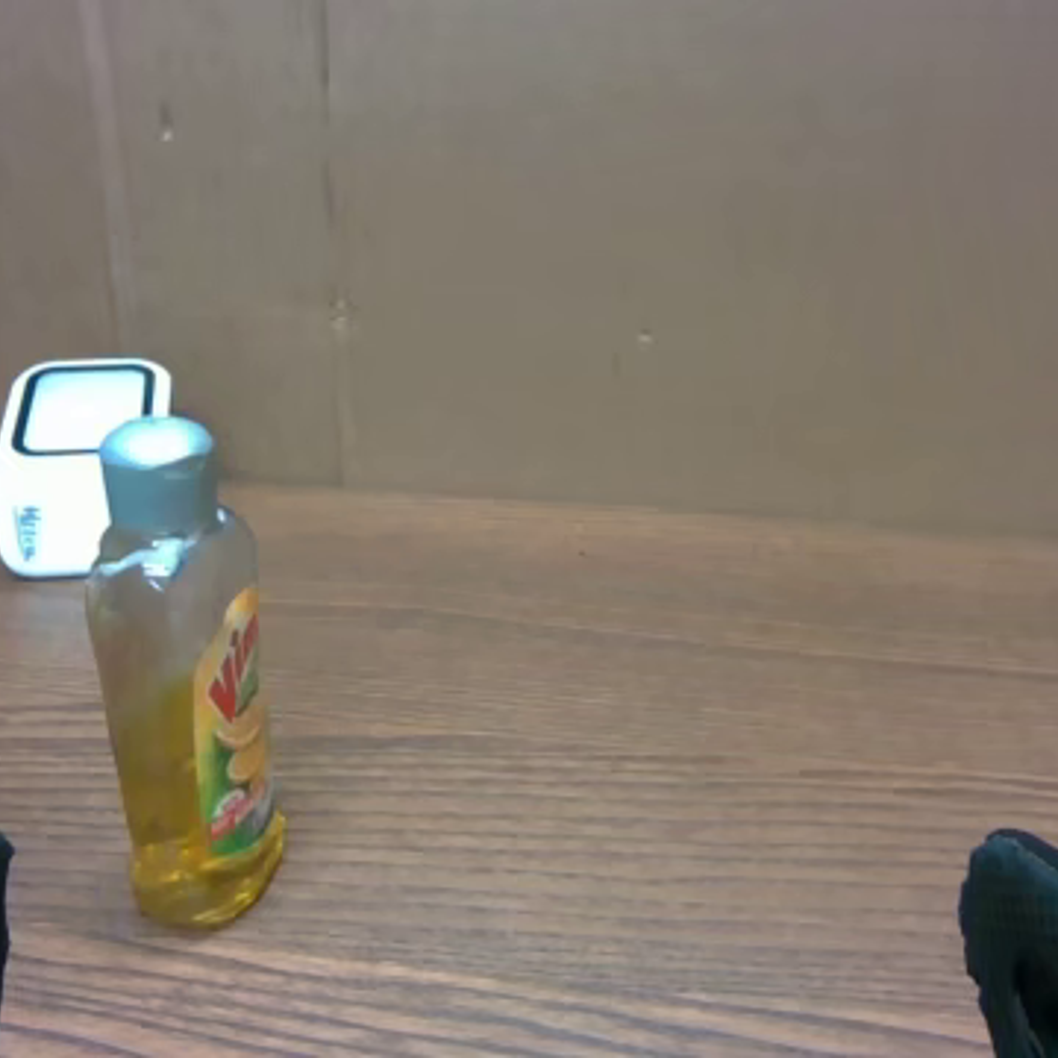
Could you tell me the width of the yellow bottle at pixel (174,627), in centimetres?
4.7cm
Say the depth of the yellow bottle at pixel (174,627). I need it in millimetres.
275mm
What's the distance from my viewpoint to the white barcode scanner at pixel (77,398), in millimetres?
547mm
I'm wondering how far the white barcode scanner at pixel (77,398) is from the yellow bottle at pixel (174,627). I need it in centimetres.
32.8cm
